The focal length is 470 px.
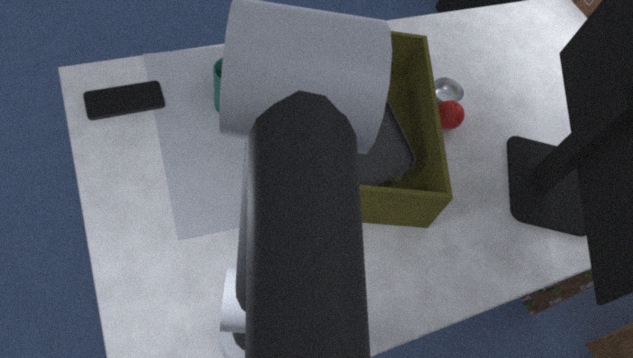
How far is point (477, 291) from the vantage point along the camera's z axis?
854mm

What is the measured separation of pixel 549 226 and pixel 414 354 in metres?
0.955

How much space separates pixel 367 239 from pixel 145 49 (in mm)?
1814

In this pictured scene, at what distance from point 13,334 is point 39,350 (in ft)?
0.346

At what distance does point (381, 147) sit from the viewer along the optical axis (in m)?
0.884

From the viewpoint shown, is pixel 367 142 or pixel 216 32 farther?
pixel 216 32

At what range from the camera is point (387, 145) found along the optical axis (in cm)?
88.6

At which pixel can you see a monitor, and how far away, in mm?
[587, 151], 860 mm

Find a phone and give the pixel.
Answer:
(123, 100)

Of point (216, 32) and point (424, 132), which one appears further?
point (216, 32)

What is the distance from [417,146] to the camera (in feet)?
3.198

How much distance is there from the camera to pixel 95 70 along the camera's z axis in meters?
0.969

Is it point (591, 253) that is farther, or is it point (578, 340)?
point (578, 340)

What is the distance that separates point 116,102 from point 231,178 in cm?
27.9

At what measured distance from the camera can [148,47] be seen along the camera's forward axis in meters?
2.268

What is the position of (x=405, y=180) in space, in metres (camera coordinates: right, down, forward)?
(0.180, 0.004, 0.949)

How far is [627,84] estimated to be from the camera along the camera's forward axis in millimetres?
787

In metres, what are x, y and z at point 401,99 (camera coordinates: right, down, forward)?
(0.192, -0.180, 1.063)

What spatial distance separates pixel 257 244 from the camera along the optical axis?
0.230m

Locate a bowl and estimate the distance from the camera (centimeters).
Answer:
[448,89], 110.2 centimeters
